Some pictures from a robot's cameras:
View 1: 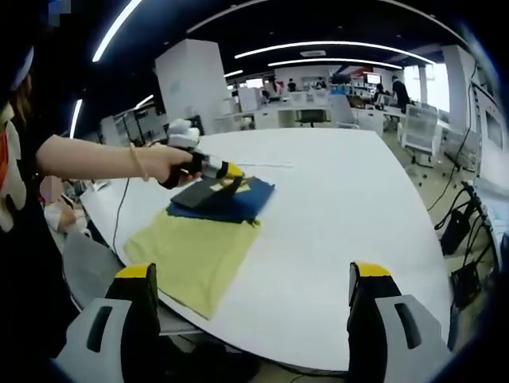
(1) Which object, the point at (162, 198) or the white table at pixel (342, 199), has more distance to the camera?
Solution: point at (162, 198)
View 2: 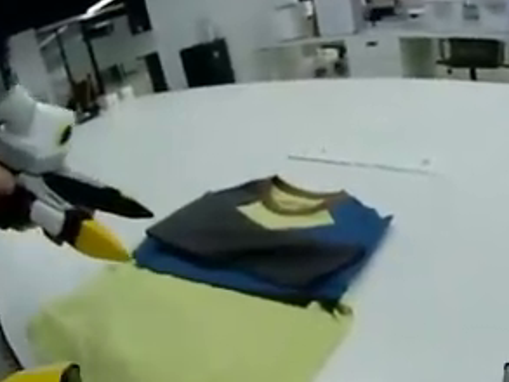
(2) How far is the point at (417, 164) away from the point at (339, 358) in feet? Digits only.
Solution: 1.3
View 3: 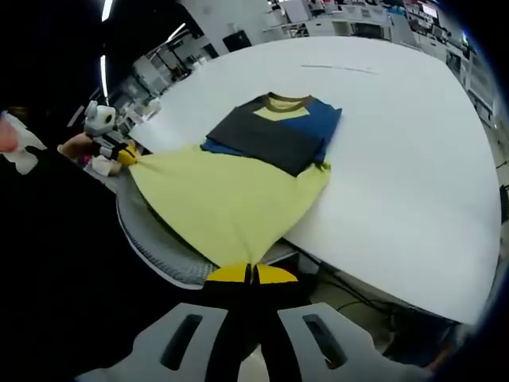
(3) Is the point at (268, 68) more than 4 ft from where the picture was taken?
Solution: No
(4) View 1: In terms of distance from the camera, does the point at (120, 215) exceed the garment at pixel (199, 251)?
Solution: Yes
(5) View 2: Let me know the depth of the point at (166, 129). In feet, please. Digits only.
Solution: 3.7
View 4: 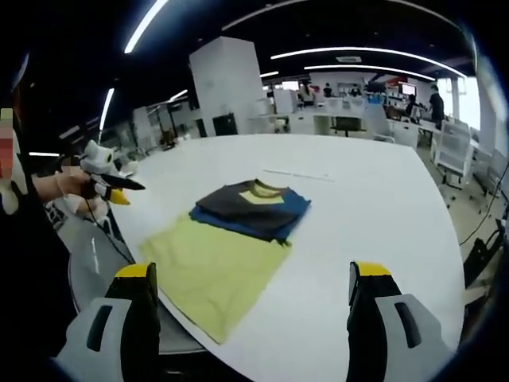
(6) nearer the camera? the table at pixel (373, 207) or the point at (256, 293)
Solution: point at (256, 293)
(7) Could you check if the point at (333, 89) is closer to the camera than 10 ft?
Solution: No
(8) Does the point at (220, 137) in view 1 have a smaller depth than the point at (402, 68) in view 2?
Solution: Yes
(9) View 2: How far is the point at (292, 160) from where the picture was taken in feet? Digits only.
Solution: 2.3
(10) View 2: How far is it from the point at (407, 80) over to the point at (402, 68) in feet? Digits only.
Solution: 4.6
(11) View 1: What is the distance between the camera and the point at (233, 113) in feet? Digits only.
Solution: 8.6
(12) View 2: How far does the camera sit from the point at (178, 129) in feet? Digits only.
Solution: 3.6
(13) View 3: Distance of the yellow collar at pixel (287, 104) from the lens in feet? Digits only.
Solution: 1.2
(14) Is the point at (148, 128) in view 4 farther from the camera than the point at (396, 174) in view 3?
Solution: Yes
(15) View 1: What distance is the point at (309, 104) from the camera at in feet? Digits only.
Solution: 7.0
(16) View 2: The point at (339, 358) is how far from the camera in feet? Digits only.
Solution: 1.0
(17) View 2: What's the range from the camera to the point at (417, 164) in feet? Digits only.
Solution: 1.9
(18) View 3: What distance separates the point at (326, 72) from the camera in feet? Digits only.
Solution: 1.4
